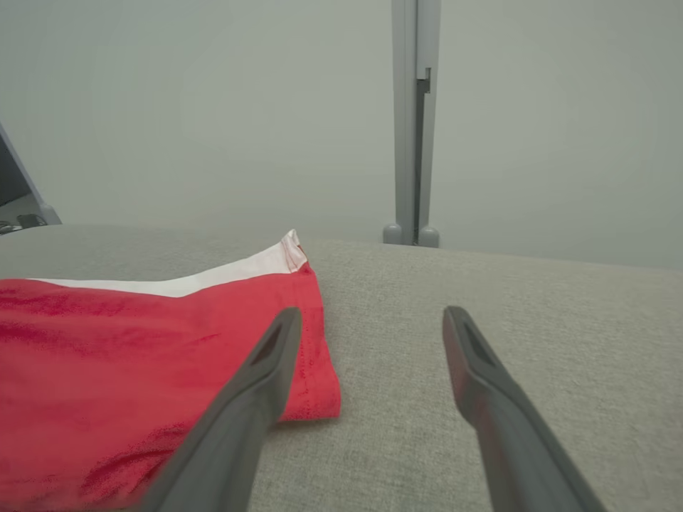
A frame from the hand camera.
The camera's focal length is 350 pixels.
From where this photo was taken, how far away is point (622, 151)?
Along the camera's viewing axis, point (622, 151) is 51.0cm out.
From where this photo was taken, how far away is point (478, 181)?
Along the camera's viewing axis, point (478, 181) is 60.7cm out.
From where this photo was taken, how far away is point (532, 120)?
Along the camera's viewing axis, point (532, 120) is 53.4cm out.
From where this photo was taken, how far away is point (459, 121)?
Along the camera's viewing axis, point (459, 121) is 57.2cm out.
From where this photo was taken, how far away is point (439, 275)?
Along the camera's viewing axis, point (439, 275) is 30.6cm out.
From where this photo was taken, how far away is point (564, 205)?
Along the camera's viewing axis, point (564, 205) is 57.5cm out.
